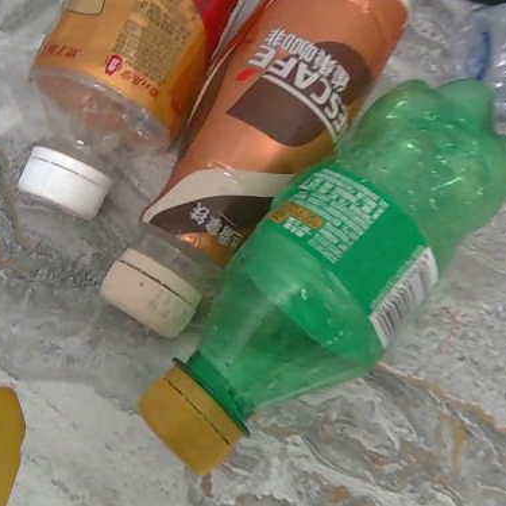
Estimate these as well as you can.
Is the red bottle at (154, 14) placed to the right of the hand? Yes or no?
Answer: no
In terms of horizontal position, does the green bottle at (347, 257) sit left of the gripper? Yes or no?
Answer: no
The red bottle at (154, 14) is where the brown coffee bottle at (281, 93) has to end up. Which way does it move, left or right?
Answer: left
